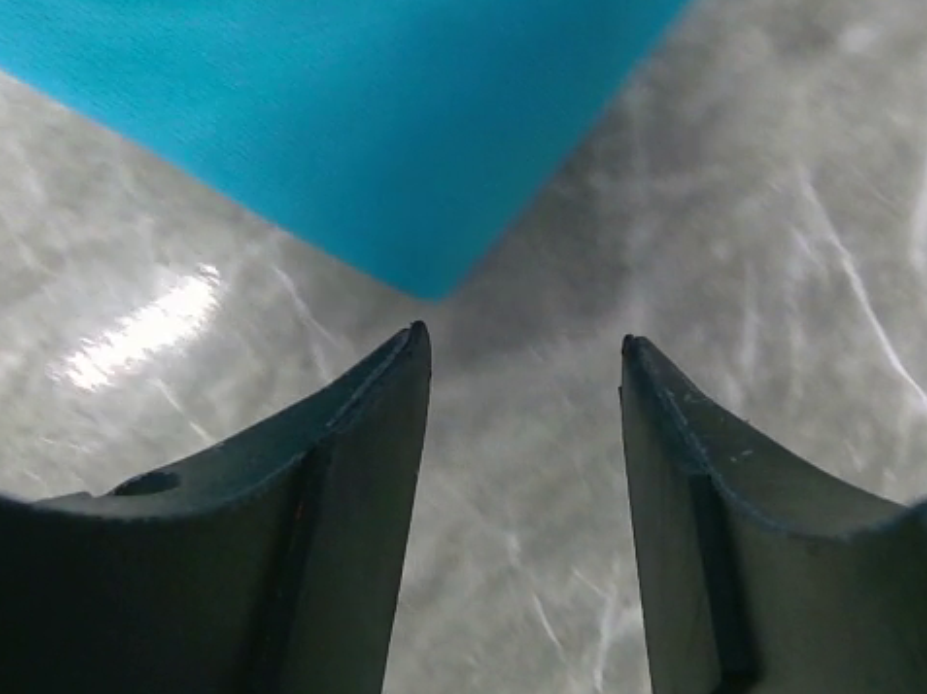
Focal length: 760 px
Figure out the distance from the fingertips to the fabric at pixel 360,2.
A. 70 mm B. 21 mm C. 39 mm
A
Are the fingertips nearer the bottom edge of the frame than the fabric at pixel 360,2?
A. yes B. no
A
